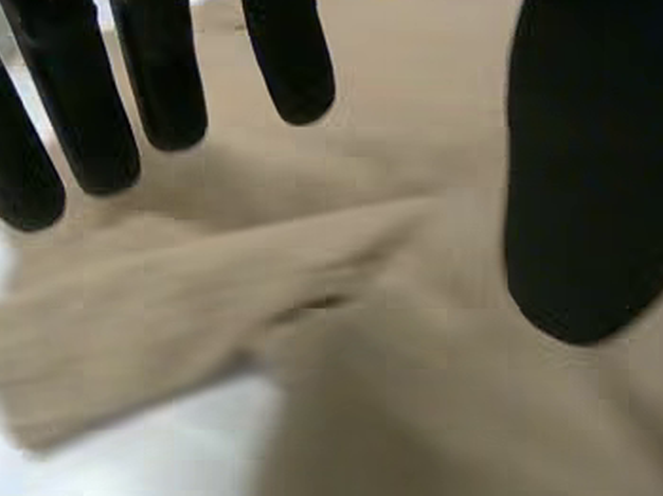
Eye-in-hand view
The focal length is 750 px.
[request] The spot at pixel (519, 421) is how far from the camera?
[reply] ~21.6 cm
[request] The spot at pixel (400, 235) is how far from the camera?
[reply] ~27.8 cm
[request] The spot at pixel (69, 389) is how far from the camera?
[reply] ~30.0 cm
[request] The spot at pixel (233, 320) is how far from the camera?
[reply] ~28.7 cm
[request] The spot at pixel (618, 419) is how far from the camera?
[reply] ~20.3 cm
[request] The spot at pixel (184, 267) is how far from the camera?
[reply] ~29.9 cm
